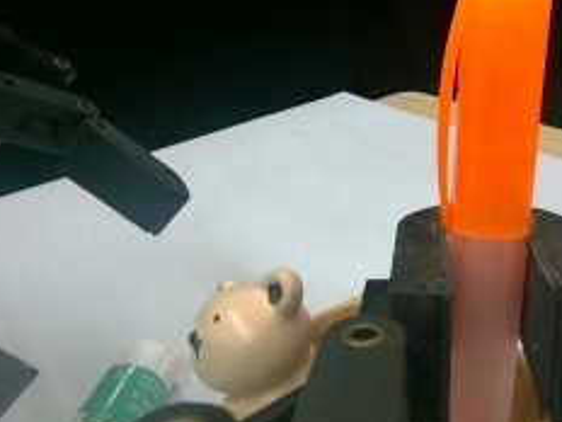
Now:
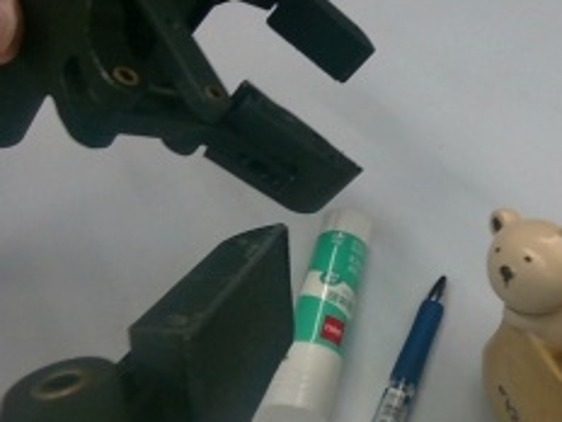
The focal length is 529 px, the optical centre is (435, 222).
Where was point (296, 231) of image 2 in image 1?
[97, 378]
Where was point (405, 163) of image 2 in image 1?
hidden
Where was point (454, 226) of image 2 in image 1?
hidden
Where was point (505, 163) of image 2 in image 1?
[351, 288]
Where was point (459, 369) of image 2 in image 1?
out of view
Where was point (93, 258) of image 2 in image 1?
out of view
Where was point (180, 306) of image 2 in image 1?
on the gripper
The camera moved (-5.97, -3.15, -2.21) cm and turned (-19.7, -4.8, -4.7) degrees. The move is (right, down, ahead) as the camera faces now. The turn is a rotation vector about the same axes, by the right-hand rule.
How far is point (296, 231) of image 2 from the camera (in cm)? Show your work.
Same point in image 1: (97, 378)
Lens distortion: small
Without the rotation = (97, 378) rotated by (19.7, 4.8, 4.7) degrees = (162, 165)
Shift in x = 162 - 296 = -134 px
Pixels from centre = 162 - 435 = -273 px
Depth = (focal length * move right - pixels from centre * move ahead) / shift = (529 * (-5.97) - (-273) * (-2.21)) / (-134) = (-3158.13 - 603.33) / (-134) = -3761.46 / (-134) = 28.1 cm
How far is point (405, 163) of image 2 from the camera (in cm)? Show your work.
Same point in image 1: hidden, so can't triangulate
Estimated depth ≈ 30.4 cm
